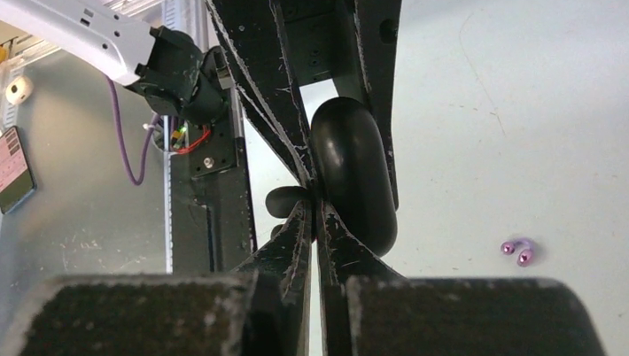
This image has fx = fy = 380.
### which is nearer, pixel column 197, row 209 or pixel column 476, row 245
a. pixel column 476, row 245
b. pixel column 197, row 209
a.

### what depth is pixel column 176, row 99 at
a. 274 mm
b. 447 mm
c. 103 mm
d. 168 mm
b.

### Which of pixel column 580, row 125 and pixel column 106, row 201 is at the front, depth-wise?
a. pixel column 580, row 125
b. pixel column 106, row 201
a.

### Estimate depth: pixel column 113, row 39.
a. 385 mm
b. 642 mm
a.

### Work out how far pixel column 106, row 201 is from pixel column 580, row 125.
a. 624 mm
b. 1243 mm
a.

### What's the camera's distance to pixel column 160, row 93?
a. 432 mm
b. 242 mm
a.

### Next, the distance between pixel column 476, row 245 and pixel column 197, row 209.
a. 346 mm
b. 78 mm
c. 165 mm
a.

